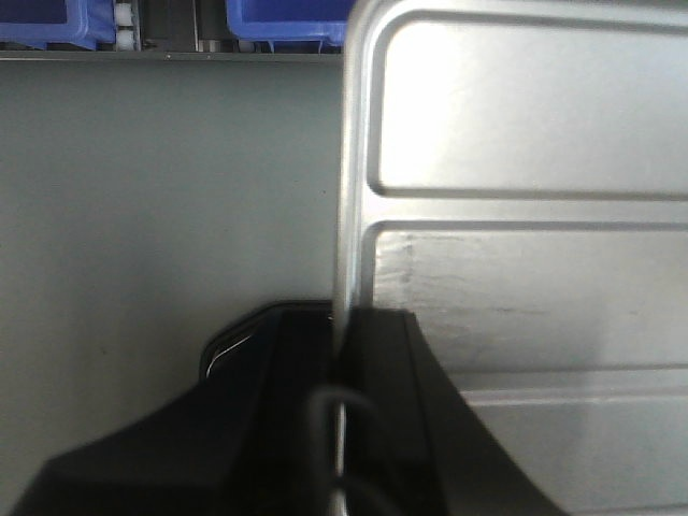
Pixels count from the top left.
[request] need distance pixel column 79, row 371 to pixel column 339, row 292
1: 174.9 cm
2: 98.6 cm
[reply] 2
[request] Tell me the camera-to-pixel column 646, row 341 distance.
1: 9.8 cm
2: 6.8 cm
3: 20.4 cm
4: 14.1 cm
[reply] 4
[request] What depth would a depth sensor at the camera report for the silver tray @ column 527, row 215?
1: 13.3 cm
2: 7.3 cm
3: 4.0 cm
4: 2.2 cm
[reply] 1
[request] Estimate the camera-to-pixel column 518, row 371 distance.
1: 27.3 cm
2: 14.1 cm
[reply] 2
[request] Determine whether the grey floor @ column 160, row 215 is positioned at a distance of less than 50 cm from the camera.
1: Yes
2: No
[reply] 2
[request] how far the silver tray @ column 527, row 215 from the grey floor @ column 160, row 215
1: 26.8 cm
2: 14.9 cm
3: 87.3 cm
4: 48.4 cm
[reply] 3
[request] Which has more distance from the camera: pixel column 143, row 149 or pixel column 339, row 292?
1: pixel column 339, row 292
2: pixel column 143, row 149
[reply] 2
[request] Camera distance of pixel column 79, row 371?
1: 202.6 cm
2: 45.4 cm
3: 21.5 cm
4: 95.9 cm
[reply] 4
